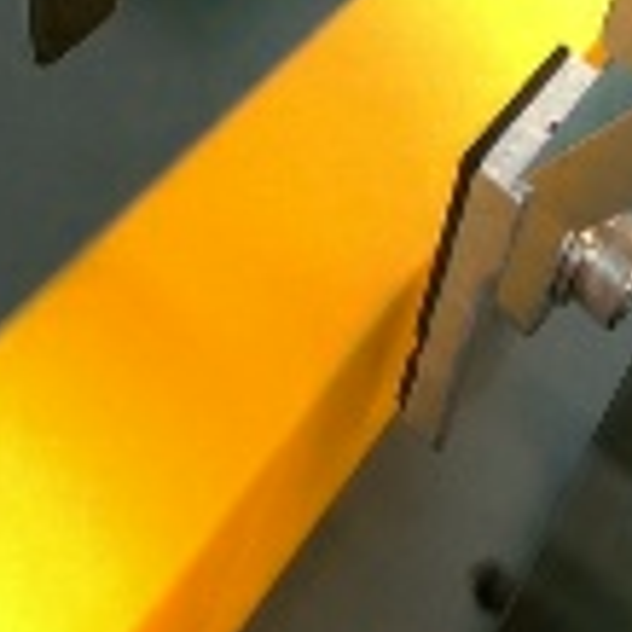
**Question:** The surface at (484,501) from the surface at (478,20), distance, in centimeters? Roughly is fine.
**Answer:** Approximately 7 centimeters.

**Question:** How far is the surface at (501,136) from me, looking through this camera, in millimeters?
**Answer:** Somewhere near 106 millimeters.

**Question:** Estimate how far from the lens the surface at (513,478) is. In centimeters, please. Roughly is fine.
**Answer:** The depth is 17 centimeters.

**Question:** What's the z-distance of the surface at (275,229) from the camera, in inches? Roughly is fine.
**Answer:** About 5 inches from the camera.

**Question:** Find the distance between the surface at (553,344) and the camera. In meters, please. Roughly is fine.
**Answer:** Close to 0.19 meters.

